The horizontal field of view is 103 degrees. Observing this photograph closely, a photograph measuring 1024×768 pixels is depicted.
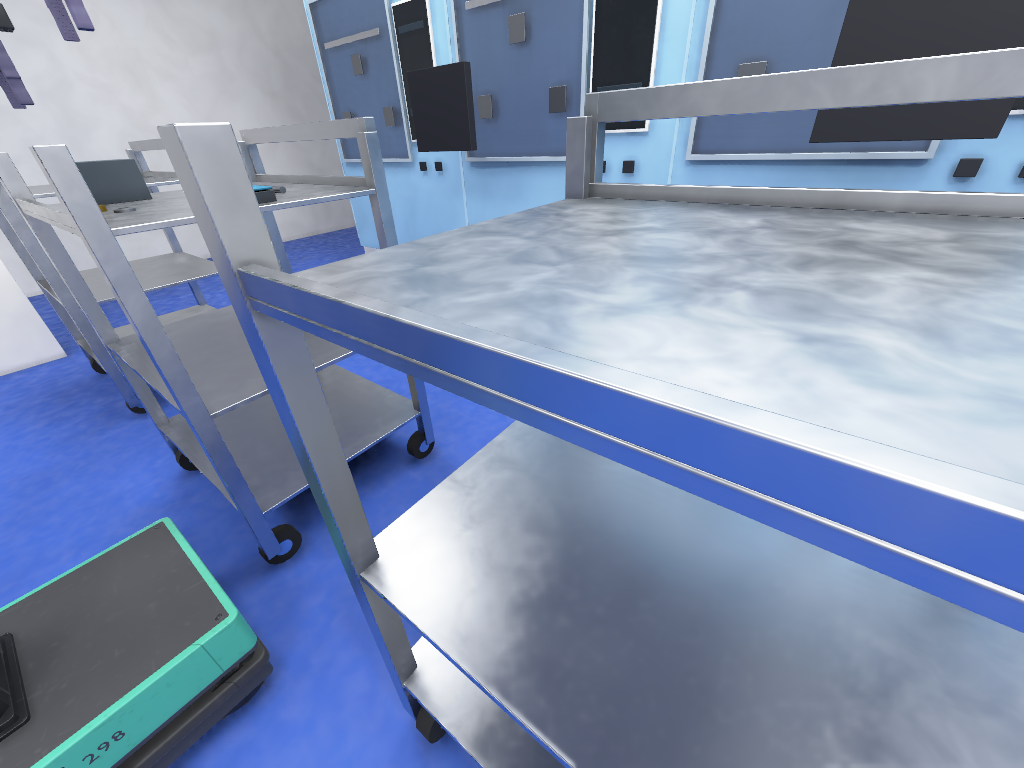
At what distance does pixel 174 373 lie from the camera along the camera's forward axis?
0.78 metres

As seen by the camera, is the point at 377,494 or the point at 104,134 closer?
the point at 377,494

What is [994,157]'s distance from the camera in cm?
122.1

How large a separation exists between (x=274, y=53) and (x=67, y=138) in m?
2.02

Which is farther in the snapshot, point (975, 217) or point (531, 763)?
point (531, 763)

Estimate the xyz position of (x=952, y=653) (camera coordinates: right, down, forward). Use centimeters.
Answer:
(44.8, 27.4, 41.7)

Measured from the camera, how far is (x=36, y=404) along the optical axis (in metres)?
1.88

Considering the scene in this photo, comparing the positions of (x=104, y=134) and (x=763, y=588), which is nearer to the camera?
(x=763, y=588)

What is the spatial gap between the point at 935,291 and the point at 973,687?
15.96 inches

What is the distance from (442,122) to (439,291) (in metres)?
1.94

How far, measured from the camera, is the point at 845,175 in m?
1.43

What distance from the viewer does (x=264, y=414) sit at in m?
1.38

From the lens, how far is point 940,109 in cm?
95.4

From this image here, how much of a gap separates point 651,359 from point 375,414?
4.135ft

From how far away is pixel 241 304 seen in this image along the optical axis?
33.7 cm

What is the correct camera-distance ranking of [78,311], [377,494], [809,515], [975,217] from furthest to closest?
[78,311]
[377,494]
[975,217]
[809,515]

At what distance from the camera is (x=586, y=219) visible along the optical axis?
1.766 ft

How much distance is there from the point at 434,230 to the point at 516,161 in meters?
0.83

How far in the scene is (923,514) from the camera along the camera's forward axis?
10.5cm

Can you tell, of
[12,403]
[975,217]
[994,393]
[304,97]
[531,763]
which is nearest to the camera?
[994,393]

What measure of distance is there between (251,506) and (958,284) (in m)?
1.22

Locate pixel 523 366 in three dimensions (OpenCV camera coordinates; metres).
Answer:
(0.005, -0.007, 0.171)

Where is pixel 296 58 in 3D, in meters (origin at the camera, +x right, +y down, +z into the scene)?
(-2.280, -3.444, 4.332)
